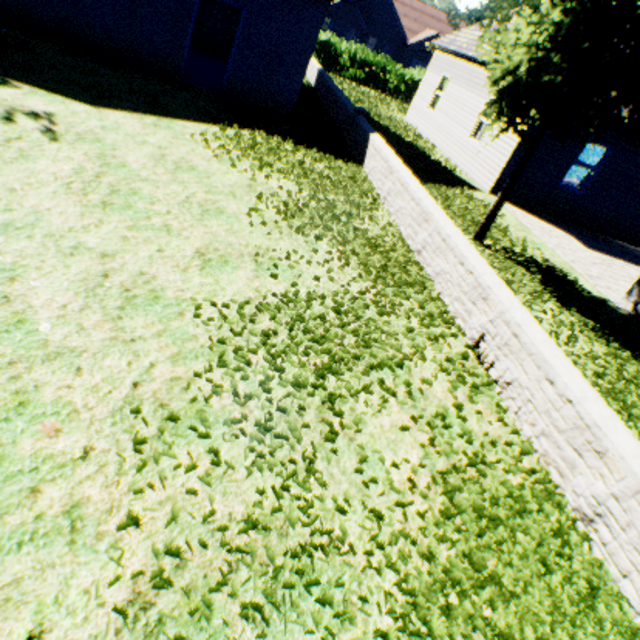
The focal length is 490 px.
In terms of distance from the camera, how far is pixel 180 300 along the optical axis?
4.95 metres

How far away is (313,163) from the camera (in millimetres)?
11033

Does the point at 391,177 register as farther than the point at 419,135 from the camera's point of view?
No

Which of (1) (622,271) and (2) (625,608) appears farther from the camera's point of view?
(1) (622,271)

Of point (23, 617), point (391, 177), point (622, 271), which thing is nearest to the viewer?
point (23, 617)

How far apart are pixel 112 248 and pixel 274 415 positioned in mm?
2680

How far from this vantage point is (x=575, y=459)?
4.67 m

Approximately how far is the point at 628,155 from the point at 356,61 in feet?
63.7

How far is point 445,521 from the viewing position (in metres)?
3.87

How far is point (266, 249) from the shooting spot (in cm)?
662

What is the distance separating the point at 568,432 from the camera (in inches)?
190

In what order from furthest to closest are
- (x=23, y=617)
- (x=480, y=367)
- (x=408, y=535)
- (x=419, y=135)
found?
1. (x=419, y=135)
2. (x=480, y=367)
3. (x=408, y=535)
4. (x=23, y=617)

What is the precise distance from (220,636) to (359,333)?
3492 mm

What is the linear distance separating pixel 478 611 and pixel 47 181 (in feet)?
20.4

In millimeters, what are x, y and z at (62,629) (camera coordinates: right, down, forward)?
(-1254, 1498, 2411)

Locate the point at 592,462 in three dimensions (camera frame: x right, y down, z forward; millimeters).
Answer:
(2383, 1242, 4503)

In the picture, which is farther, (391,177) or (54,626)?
(391,177)

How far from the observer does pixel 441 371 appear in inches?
227

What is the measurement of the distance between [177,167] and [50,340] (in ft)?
15.8

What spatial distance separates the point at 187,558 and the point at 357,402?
2205 millimetres

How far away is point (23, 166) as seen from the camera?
19.6 ft

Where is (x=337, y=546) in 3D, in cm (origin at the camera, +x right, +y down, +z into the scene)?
(11, 148, 333)

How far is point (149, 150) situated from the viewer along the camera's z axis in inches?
315
